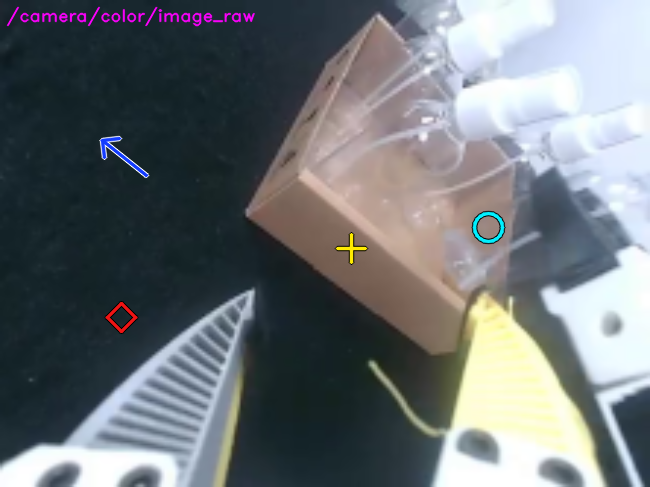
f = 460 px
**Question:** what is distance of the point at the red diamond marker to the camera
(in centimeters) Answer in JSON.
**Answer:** {"estimate_cm": 19.2}

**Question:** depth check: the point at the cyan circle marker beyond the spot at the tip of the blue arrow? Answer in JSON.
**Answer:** {"estimate": true}

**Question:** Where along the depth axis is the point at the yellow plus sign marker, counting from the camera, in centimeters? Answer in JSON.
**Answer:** {"estimate_cm": 23.4}

